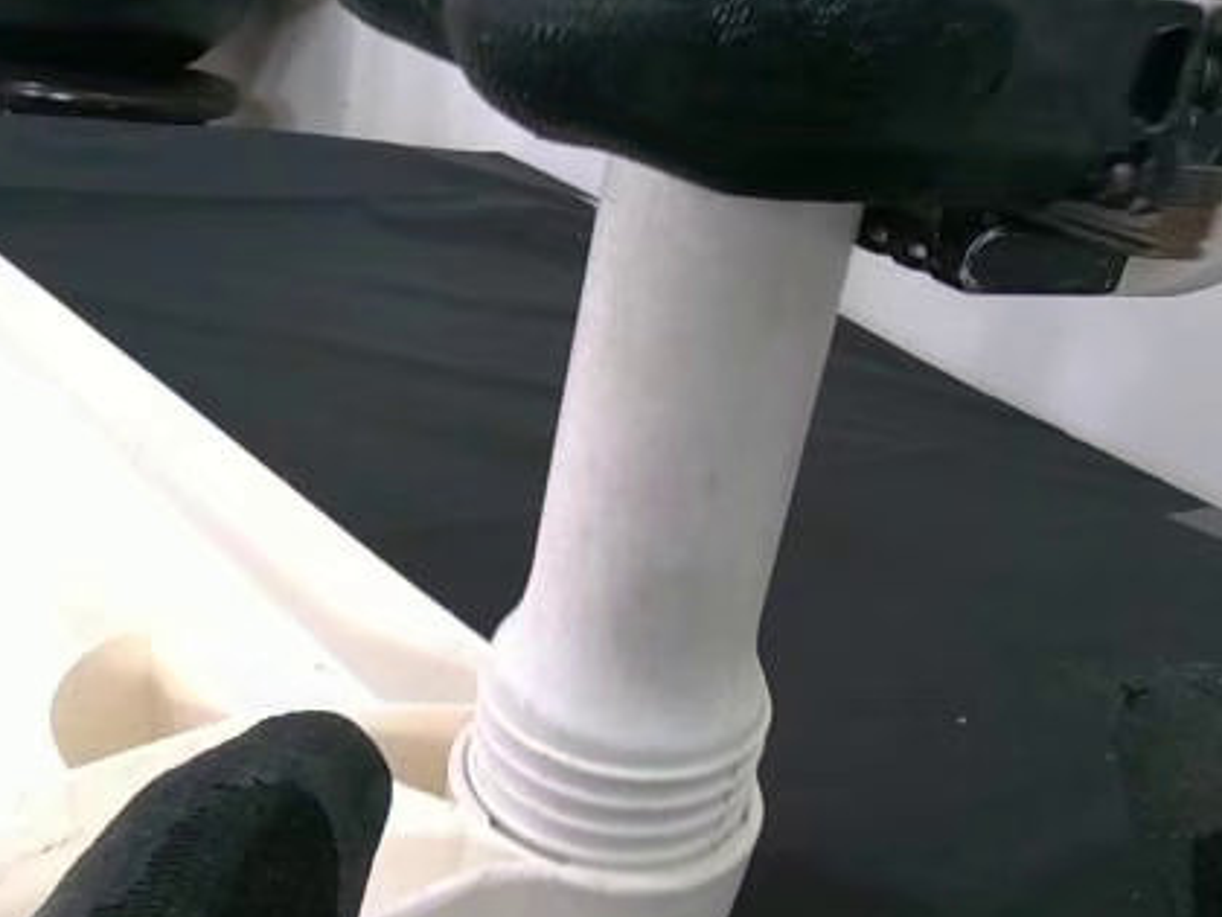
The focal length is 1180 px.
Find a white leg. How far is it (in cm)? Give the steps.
Position in the image: (621, 723)
Endpoints: (547, 500), (775, 547)
Size in pixels = √((775 − 547)² + (547 − 500)²) = 233 px
Physical size ≈ 3.4 cm
Depth = focal length × physical size / size in pixels = 1180 × 3.4 / 233 = 17.2 cm
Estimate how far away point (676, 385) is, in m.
0.152
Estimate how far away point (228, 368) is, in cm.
41.7
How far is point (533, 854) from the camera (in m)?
0.184
